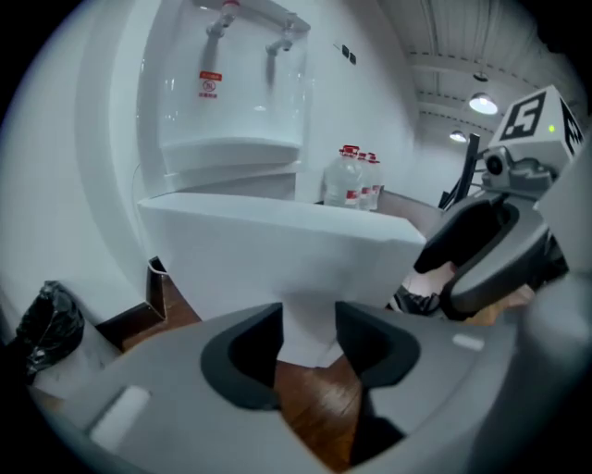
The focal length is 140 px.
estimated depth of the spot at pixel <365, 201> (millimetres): 1097
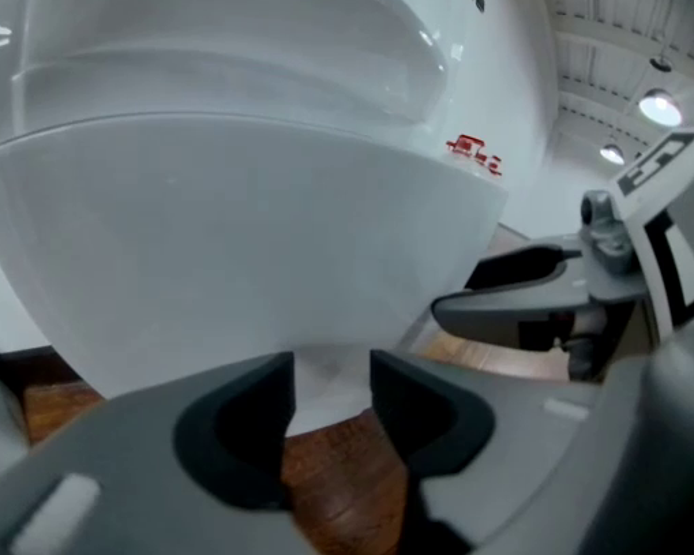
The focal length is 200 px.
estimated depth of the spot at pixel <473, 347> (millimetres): 510
